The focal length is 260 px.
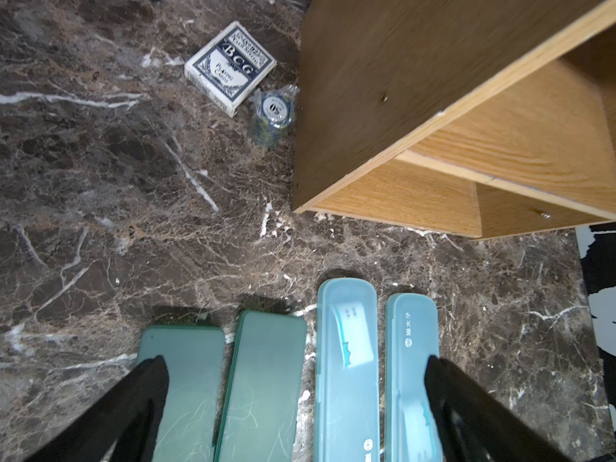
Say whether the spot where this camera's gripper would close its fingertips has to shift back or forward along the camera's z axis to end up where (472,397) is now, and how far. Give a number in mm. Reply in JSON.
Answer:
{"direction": "back", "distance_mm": 20}

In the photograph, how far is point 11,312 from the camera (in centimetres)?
20.1

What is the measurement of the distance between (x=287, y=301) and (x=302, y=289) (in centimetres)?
2.2

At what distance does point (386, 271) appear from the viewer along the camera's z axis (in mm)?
356

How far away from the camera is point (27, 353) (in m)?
0.20

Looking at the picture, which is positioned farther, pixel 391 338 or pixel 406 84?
pixel 391 338

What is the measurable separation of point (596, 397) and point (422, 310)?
1.487 ft

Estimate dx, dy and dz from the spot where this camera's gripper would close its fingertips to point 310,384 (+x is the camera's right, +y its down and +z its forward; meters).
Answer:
(0.005, 0.109, 0.193)

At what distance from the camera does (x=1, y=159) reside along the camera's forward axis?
213 millimetres

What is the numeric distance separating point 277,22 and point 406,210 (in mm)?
302

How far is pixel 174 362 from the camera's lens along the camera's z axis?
0.715 feet

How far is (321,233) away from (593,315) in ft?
2.29

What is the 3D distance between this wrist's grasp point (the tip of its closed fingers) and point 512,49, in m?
0.14

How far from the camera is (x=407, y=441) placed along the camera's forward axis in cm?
30.2

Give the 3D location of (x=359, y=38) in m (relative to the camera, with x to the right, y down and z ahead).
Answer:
(0.041, -0.146, 0.207)

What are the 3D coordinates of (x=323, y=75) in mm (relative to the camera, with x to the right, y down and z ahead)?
(16, -153, 268)

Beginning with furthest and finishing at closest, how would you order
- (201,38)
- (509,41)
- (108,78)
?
(201,38)
(108,78)
(509,41)

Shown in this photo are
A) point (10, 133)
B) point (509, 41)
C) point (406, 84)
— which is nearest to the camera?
point (509, 41)

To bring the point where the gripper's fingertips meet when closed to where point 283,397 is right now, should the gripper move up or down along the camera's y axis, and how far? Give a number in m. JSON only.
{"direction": "down", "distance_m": 0.100}

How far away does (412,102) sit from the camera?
0.14m

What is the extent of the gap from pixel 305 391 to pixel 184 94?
0.34m

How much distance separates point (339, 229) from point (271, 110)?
15.7cm

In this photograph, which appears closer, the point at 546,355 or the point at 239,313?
the point at 239,313

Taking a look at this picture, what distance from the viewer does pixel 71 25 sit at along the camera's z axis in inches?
9.83

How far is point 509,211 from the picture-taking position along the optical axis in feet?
1.25

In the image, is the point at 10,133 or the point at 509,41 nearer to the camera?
the point at 509,41

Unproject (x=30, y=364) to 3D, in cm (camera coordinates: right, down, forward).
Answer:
(-22.0, 9.9, 20.1)
